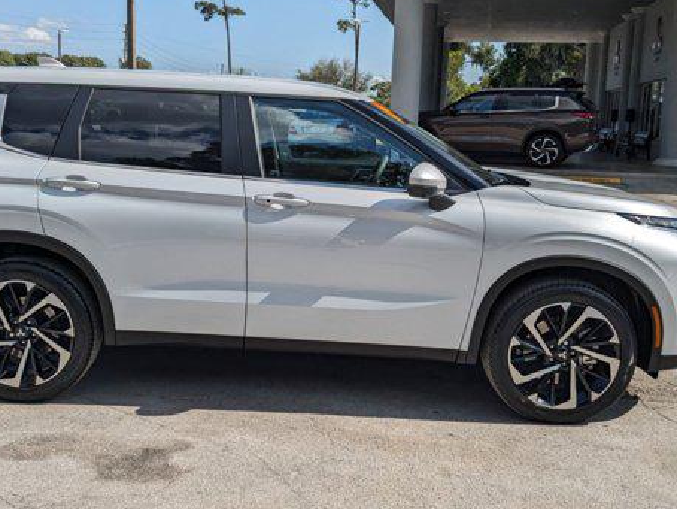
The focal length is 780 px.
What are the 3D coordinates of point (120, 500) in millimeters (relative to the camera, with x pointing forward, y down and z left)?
(3278, 1034, 919)

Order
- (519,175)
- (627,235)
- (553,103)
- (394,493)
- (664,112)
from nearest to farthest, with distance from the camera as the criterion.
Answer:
1. (394,493)
2. (627,235)
3. (519,175)
4. (553,103)
5. (664,112)

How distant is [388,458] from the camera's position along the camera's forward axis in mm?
3798

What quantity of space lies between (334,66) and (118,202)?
74.4 meters

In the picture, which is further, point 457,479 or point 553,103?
point 553,103

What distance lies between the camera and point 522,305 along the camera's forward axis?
412cm

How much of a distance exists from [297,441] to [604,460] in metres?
1.50

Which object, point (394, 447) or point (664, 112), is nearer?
point (394, 447)

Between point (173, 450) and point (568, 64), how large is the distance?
2225 inches

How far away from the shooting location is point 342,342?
418cm

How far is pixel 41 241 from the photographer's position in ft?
13.4

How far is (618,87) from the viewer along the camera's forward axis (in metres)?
28.3

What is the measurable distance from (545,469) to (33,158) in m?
3.06

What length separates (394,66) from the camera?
1878 centimetres

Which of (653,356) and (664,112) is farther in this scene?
(664,112)

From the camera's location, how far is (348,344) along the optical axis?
4186 mm

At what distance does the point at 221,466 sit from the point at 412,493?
2.88ft

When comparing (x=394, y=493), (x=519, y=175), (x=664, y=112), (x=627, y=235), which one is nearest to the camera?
(x=394, y=493)

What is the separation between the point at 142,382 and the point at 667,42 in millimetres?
20611

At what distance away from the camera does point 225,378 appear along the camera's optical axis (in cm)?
479

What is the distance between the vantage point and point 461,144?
1831cm

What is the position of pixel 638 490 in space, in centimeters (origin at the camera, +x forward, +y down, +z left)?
(362, 105, -134)

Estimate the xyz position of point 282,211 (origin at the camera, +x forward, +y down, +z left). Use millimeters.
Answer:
(4059, -226, 293)
